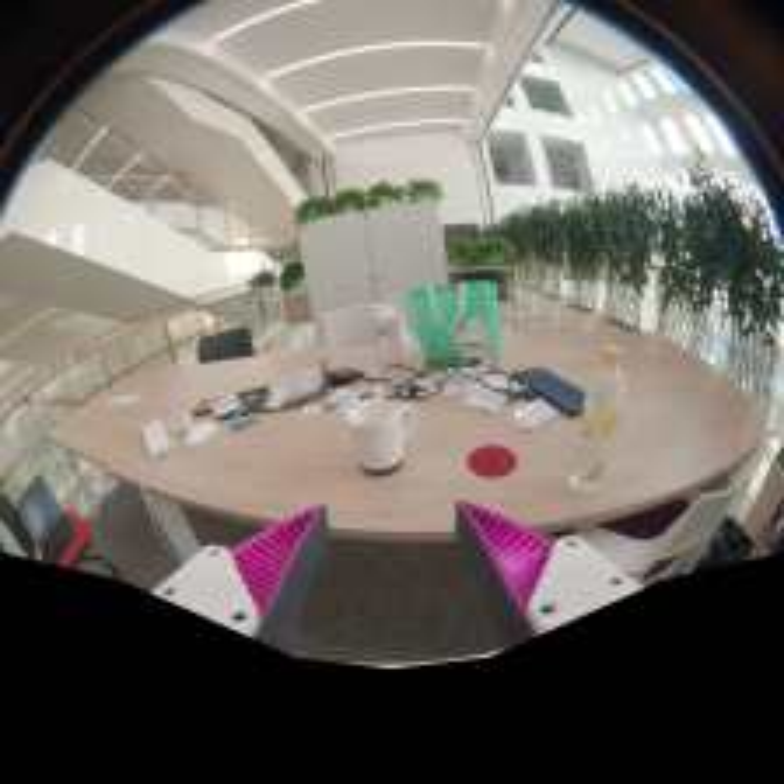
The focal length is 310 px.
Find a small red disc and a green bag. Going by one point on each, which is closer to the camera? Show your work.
Small red disc: at (491, 460), depth ≈ 49.7 cm
Green bag: at (453, 327), depth ≈ 88.6 cm
Compare the depths: 49.7 < 88.6
Answer: small red disc
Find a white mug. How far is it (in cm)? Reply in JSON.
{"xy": [376, 435], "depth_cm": 46.7}
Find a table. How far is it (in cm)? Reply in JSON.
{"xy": [211, 484], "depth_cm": 51.6}
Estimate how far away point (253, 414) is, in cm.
78.0
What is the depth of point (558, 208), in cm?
311.5
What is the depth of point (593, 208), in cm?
234.1
